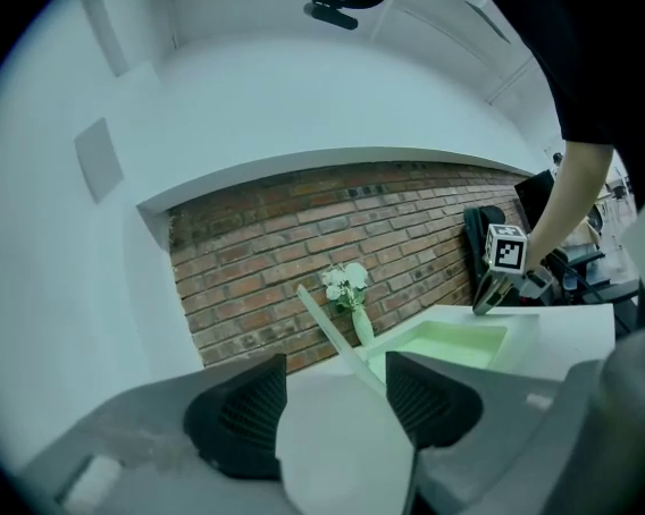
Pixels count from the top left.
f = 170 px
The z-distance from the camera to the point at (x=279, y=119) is 52.2 cm.
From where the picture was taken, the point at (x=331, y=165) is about 64.4 cm away.
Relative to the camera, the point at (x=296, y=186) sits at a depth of 65.6 cm.
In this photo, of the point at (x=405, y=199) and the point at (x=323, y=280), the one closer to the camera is the point at (x=323, y=280).
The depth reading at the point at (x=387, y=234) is 68.1 cm.
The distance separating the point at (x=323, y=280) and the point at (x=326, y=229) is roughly 19.2 cm.
